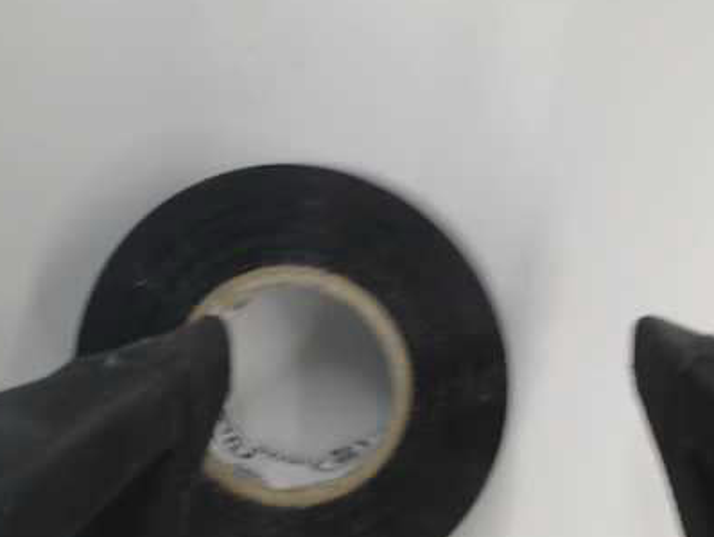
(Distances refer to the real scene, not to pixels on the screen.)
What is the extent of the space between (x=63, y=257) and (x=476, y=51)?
0.078m

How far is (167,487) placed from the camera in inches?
5.62

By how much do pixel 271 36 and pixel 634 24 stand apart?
0.196 ft

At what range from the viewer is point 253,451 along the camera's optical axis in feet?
0.607

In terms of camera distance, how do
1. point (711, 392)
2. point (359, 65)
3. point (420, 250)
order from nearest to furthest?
point (711, 392)
point (420, 250)
point (359, 65)

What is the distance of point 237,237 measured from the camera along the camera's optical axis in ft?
0.570

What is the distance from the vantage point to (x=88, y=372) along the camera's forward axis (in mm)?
134

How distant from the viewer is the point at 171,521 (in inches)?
5.66

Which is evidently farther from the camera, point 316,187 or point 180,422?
point 316,187

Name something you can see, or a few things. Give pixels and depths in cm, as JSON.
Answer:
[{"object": "black tape roll", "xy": [444, 385], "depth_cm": 17.2}]

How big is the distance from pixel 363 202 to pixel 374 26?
36 mm

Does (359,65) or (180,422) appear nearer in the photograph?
(180,422)

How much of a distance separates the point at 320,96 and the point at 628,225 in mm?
56

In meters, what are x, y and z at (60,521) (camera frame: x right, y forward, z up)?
(-0.028, 0.107, -0.024)

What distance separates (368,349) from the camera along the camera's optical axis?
0.188m

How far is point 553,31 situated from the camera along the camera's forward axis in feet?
0.612

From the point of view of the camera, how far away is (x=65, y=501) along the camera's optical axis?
0.109 meters

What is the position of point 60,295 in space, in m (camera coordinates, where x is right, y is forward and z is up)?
(-0.051, 0.199, -0.005)
